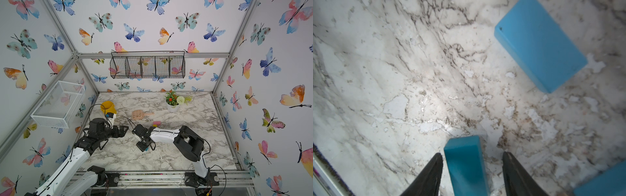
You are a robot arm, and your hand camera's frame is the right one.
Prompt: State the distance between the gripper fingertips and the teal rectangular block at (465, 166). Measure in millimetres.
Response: approximately 7 mm

